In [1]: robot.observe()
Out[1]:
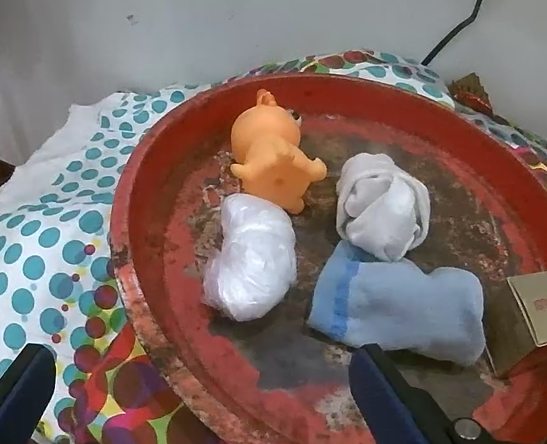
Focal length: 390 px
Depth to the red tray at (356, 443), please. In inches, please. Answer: approximately 6 inches
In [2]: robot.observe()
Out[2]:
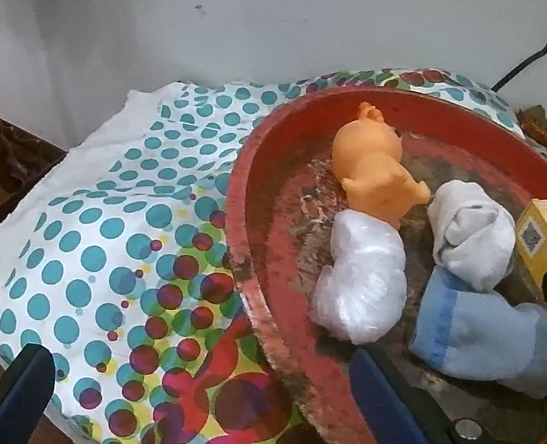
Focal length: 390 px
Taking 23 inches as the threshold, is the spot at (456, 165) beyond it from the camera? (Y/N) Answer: N
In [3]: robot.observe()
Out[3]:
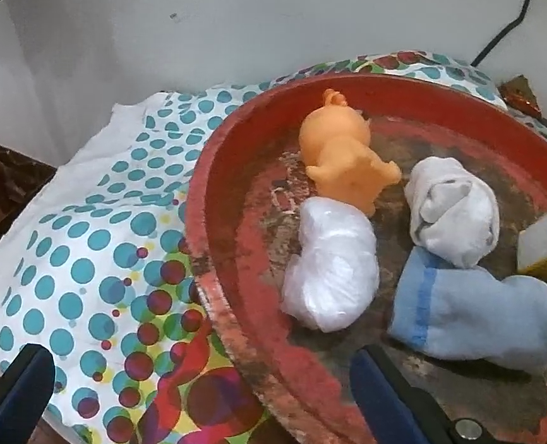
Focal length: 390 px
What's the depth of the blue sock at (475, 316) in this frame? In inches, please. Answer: approximately 6 inches
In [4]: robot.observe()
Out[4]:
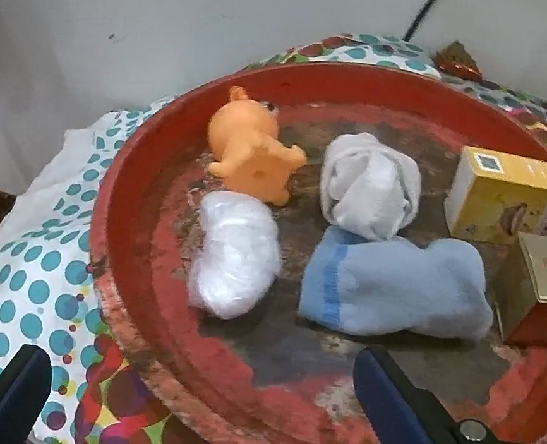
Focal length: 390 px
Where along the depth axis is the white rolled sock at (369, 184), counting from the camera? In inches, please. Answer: approximately 7 inches
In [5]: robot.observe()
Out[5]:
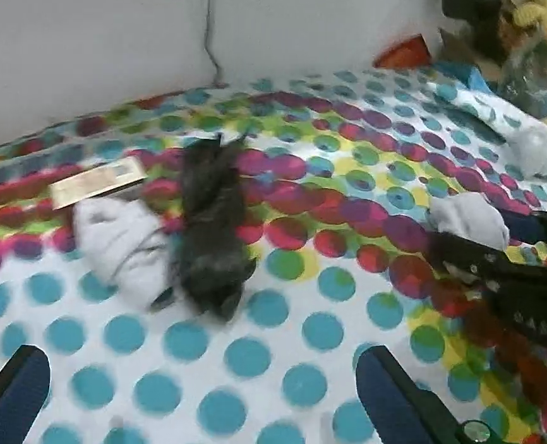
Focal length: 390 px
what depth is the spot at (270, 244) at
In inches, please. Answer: approximately 10 inches
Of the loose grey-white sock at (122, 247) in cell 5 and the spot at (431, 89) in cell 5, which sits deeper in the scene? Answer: the spot at (431, 89) in cell 5
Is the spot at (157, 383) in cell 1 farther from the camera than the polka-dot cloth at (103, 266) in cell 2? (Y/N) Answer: N
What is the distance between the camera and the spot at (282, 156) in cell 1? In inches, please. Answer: approximately 9 inches
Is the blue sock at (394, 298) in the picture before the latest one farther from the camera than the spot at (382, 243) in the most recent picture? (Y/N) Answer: N
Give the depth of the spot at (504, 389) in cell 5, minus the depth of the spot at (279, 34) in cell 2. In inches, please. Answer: -13 inches
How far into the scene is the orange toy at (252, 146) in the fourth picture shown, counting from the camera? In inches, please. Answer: approximately 8 inches
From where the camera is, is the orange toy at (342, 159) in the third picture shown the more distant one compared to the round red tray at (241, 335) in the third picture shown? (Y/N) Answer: Y
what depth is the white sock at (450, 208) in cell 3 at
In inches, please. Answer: approximately 8 inches
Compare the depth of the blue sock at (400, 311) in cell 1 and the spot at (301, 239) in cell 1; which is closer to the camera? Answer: the blue sock at (400, 311) in cell 1
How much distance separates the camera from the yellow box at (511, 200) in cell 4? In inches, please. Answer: approximately 8 inches
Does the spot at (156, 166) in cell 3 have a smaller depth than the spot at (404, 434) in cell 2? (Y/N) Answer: N
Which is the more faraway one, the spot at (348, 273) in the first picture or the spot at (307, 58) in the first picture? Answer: the spot at (307, 58) in the first picture
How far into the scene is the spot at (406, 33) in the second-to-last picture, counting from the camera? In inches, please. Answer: approximately 17 inches
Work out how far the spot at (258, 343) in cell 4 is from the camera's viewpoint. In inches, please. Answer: approximately 7 inches
